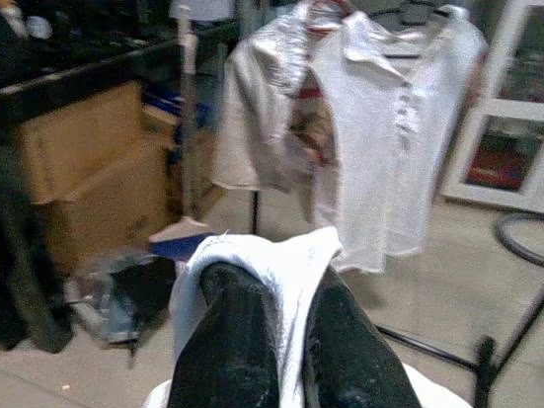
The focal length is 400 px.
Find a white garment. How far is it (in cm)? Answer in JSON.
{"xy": [394, 111], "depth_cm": 76.6}
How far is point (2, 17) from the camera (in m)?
0.792
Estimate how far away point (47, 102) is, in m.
0.888
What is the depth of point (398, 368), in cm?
6.3
